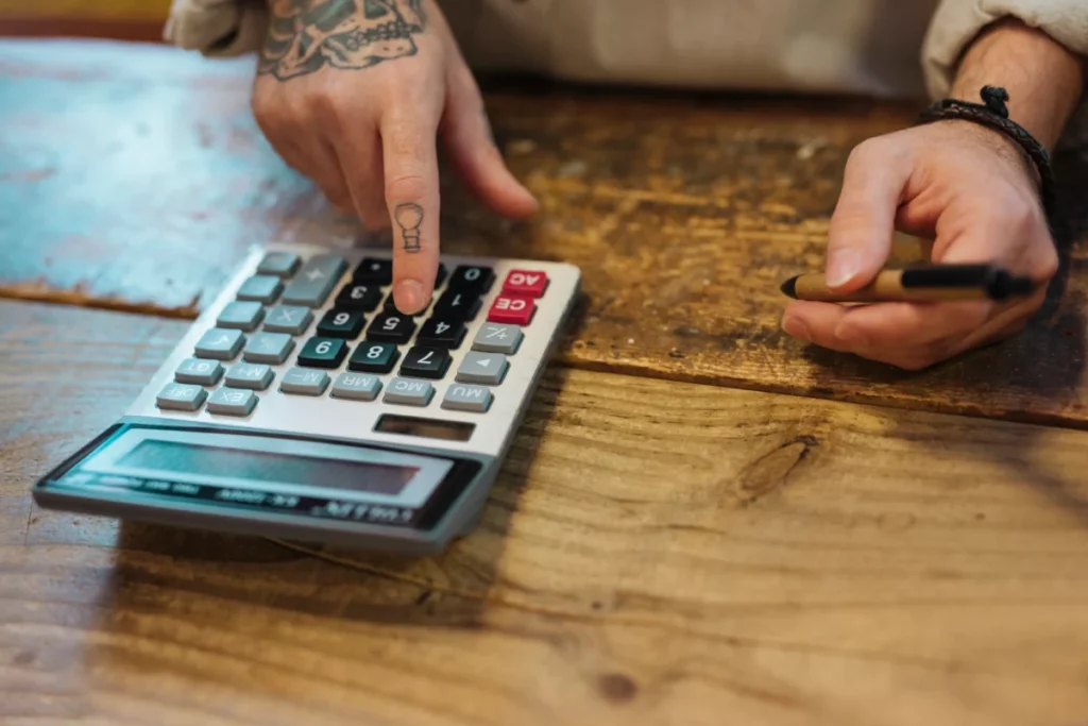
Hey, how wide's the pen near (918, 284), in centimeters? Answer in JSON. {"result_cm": 1.2}
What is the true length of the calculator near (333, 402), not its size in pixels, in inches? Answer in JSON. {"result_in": 8.6}
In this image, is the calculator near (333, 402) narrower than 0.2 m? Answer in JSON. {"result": true}
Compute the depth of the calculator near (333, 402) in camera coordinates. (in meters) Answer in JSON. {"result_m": 0.544}
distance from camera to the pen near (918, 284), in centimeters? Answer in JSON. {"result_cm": 48.9}
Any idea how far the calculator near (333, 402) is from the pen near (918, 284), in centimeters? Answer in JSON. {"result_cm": 23.1}
